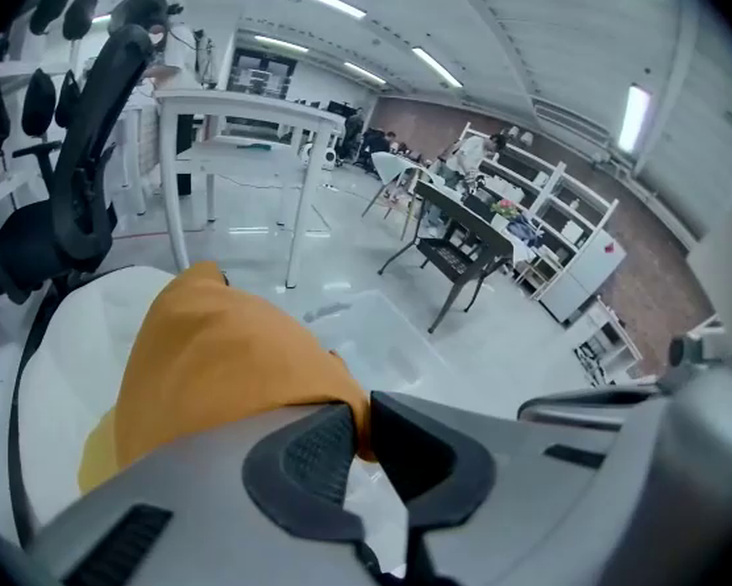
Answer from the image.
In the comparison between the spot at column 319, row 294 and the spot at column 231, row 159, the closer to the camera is the spot at column 231, row 159.
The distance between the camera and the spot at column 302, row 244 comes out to 34.0 in.
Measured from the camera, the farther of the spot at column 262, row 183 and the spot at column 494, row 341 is the spot at column 262, row 183.
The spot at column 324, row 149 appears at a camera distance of 23.6 in.
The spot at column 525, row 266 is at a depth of 107.2 in.
